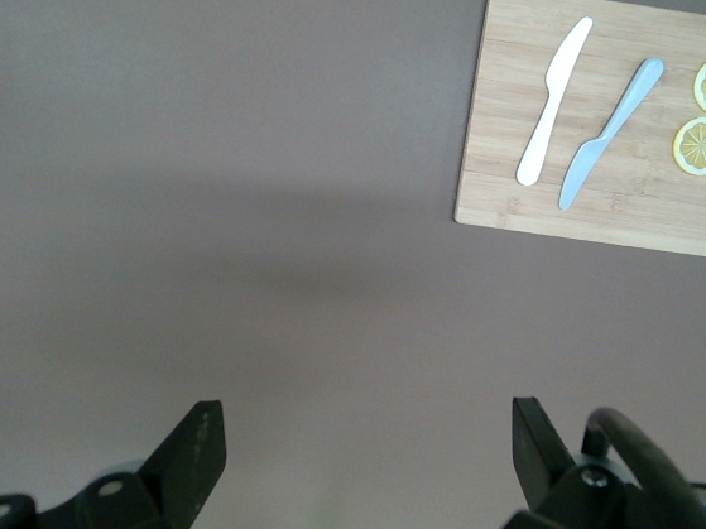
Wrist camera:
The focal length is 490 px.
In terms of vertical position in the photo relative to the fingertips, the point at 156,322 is further up.
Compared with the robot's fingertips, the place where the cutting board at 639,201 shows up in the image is higher.
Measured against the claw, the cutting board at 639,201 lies right.
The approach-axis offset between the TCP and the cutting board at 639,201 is 0.354 m.
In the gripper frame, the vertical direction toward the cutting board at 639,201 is up.
